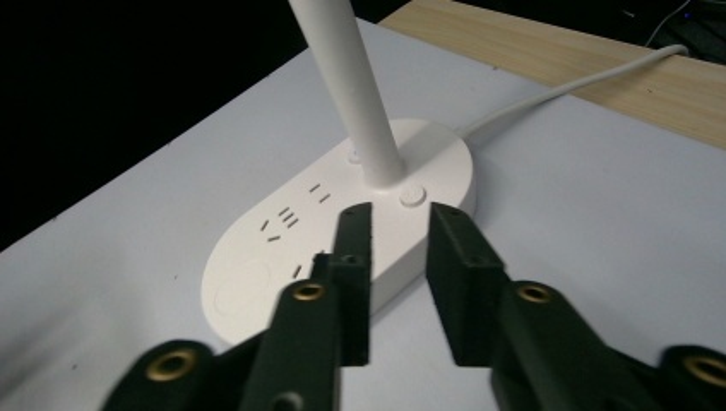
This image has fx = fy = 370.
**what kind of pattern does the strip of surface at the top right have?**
light wood grain

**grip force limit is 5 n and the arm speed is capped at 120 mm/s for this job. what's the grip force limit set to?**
5 n

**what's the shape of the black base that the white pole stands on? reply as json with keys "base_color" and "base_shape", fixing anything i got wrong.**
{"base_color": "white, not black", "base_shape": "elongated with rounded ends"}

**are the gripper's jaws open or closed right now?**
slightly open

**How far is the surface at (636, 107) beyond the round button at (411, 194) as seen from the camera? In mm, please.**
Approximately 56 mm.

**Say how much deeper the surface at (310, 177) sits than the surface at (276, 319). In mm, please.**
Approximately 183 mm.

